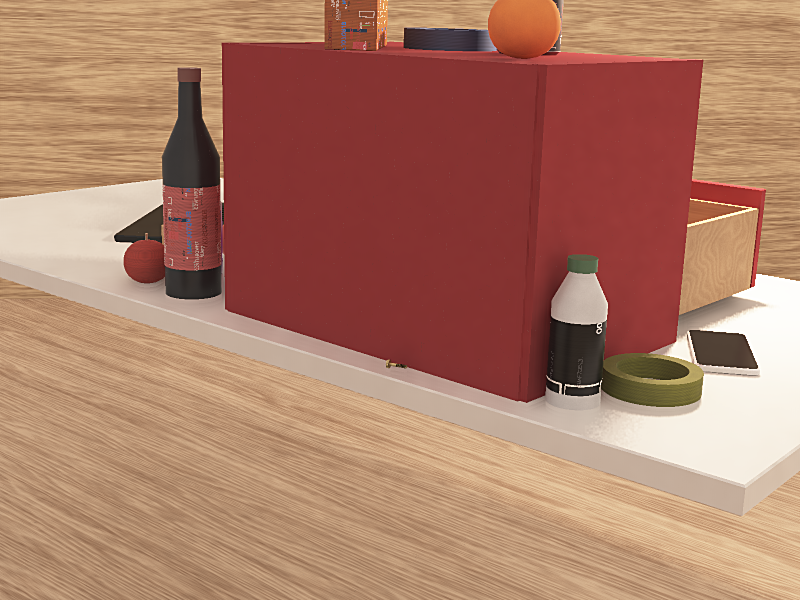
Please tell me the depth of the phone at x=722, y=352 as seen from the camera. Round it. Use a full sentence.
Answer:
From where the picture was taken, the phone at x=722, y=352 is about 1.3 meters away.
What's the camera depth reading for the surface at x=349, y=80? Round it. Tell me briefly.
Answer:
The depth of the surface at x=349, y=80 is 1.2 meters.
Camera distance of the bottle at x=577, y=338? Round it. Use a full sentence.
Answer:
The picture puts the bottle at x=577, y=338 at a depth of 1.1 meters.
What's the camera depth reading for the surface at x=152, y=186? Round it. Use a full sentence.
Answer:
In camera coordinates, the surface at x=152, y=186 has a depth of 2.4 meters.
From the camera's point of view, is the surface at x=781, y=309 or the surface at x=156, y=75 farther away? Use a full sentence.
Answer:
Given the surface at x=156, y=75 and the surface at x=781, y=309, the farther one from the lens is the surface at x=156, y=75.
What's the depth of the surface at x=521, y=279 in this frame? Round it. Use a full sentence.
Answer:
In camera coordinates, the surface at x=521, y=279 has a depth of 1.1 meters.
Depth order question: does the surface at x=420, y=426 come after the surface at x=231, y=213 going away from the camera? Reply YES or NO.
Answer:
YES.
